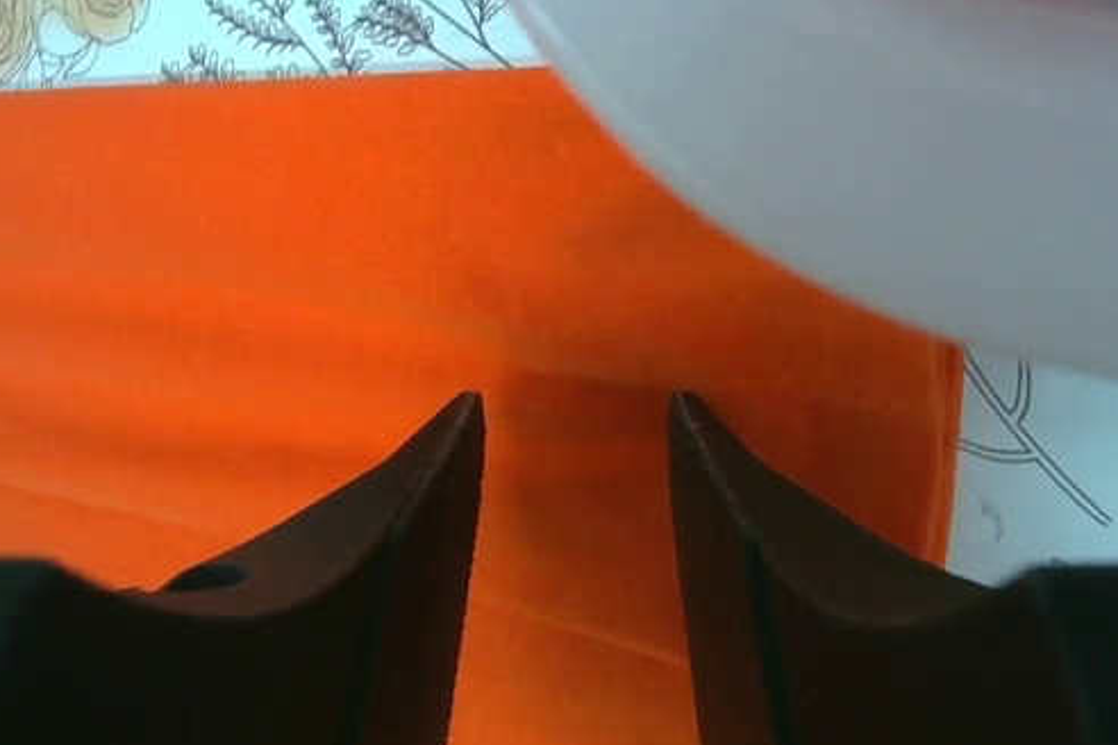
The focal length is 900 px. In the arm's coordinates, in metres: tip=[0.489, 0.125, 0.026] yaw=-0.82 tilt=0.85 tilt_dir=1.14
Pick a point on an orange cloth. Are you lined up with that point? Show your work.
Orange cloth: pixel (151, 310)
Spot straight below the gripper: (593, 403)
Offset right in the image ≈ -0.105 m
Offset up in the image ≈ 0.012 m
Image right, in the arm's axes = (cos(yaw), sin(yaw)) = (cos(-0.82), sin(-0.82)) = (0.682, -0.731)
Image up, in the arm's axes = (-sin(yaw), cos(yaw)) = (0.731, 0.682)
Move = offset right × image right + offset up × image up = -0.105 × (0.682, -0.731) + 0.012 × (0.731, 0.682) = (-0.063, 0.085) m
Target = tip + move = (0.489, 0.125) + (-0.063, 0.085) = (0.426, 0.210) m
Length of the move = √((-0.063)² + 0.085²) = 0.106 m
Lined up (within 0.02 m)? 0.106 ≥ 0.02, so no
